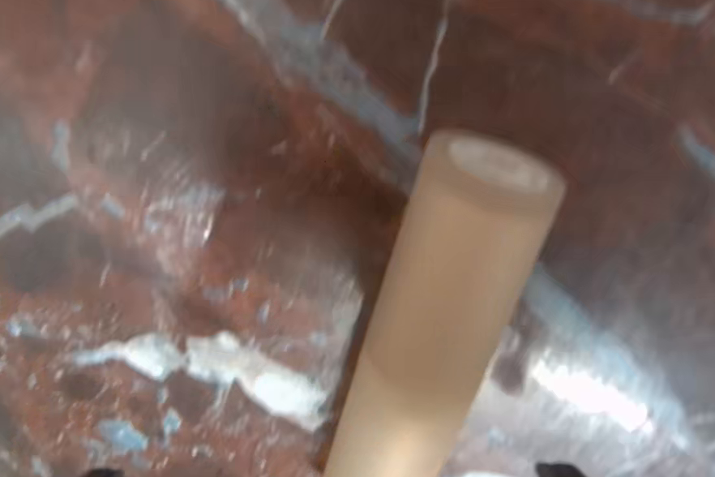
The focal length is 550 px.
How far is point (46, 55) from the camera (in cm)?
9.4
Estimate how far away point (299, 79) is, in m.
0.090
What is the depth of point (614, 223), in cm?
9.3
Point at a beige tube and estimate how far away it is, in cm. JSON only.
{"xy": [486, 197], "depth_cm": 7.5}
